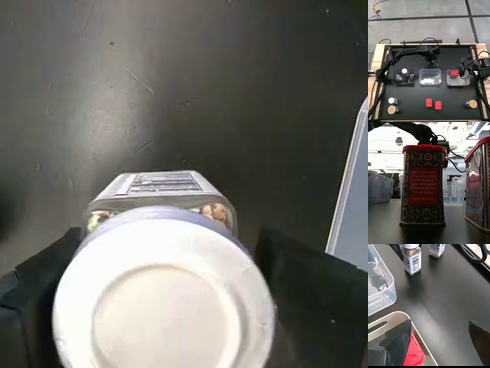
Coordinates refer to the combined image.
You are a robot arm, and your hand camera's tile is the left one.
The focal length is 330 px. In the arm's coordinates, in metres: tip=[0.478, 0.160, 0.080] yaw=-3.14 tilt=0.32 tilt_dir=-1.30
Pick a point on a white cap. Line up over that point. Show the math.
White cap: at (79, 306)
Spot straight below the gripper: (171, 245)
Gap right in the picture ≈ -0.018 m
Gap up in the picture ≈ -0.003 m
Picture right, in the arm's axes = (cos(yaw), sin(yaw)) = (cos(-3.14), sin(-3.14)) = (-1.000, -0.002)
Picture up, in the arm's axes = (-sin(yaw), cos(yaw)) = (0.002, -1.000)
Move = gap right * picture right + gap up * picture up = -0.018 * (-1.000, -0.002) + (-0.003) * (0.002, -1.000) = (0.018, 0.003) m
Goal = tip + move = (0.478, 0.160) + (0.018, 0.003) = (0.496, 0.163) m
Length of the move = sqrt(0.018^2 + 0.003^2) = 0.018 m
Already lined up (within 0.02 m)? 0.018 < 0.02, so yes
